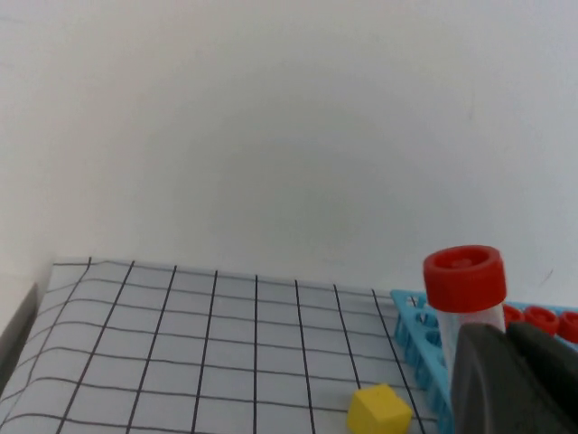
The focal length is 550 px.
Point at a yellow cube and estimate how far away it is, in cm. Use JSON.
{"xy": [378, 411], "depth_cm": 45.3}
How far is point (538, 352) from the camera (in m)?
0.098
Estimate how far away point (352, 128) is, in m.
0.623
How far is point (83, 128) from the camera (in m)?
0.616
